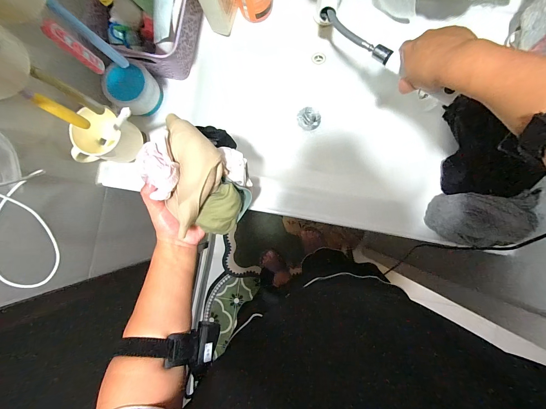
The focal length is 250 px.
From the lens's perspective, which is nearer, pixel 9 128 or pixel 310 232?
pixel 9 128

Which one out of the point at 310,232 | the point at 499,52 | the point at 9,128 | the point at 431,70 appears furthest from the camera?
the point at 310,232

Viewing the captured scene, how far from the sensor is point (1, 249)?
0.330 meters

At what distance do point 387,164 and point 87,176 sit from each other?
2.104ft

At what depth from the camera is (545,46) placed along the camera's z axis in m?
0.407

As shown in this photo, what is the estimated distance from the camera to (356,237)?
1277 mm

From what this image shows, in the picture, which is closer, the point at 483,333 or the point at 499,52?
the point at 499,52

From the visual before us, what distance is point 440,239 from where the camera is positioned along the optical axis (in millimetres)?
465

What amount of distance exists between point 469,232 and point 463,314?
0.665 feet

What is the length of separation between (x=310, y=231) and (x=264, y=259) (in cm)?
28.0

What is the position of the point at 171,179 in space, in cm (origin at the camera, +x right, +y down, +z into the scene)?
(-12.7, -3.1, 31.5)

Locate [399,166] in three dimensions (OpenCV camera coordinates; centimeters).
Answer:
(28.1, -8.4, 56.1)

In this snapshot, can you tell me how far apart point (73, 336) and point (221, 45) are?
2.188 ft

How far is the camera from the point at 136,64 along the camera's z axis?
0.454m

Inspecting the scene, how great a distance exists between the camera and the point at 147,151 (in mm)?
320

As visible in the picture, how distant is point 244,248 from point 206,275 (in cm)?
24.7

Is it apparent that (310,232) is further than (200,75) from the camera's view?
Yes

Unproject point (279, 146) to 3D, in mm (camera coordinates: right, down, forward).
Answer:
(15, -148, 641)

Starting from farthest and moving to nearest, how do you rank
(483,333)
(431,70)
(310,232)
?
(310,232), (483,333), (431,70)

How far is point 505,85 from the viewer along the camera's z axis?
240 mm

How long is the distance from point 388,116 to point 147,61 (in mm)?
532

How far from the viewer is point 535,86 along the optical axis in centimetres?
22.0

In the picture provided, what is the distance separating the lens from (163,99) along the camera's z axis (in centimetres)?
54.6
